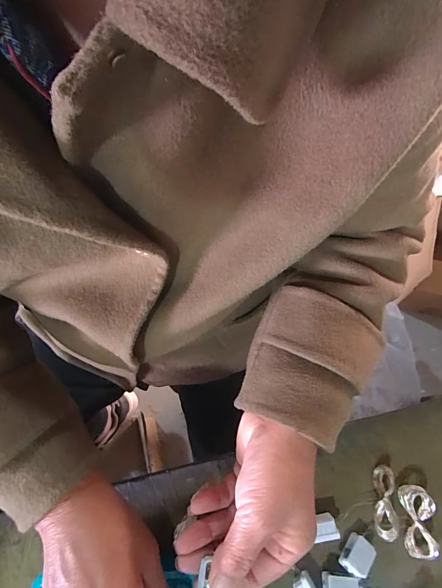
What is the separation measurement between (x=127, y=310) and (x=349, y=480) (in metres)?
0.253

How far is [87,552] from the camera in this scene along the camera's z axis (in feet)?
0.697

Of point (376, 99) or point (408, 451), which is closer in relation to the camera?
point (376, 99)

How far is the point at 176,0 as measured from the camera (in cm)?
8.7

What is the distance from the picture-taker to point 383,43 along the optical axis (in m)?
0.137

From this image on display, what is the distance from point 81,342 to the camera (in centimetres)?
27.5

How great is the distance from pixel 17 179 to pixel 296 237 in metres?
0.138

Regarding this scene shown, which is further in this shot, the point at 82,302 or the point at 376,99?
the point at 82,302

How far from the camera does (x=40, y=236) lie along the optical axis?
0.647ft

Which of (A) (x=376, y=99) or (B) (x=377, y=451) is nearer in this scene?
(A) (x=376, y=99)

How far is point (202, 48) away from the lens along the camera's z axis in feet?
0.302

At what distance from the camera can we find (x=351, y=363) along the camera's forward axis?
9.36 inches

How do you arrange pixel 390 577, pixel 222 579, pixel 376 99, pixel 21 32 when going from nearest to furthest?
pixel 21 32, pixel 376 99, pixel 222 579, pixel 390 577

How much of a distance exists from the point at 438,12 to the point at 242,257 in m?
0.138

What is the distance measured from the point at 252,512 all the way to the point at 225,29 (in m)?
0.243

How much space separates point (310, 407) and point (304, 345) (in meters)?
0.043

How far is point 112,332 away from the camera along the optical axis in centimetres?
23.3

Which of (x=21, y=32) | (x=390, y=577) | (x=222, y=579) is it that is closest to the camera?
(x=21, y=32)

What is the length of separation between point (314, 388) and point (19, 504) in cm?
21.8

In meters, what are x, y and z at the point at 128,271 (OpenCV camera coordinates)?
(-0.066, -0.016, 0.238)

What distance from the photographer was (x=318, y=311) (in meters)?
0.247

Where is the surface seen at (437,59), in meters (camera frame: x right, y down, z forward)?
(0.088, -0.096, 0.135)

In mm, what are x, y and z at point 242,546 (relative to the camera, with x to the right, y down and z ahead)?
(14, 160, 209)
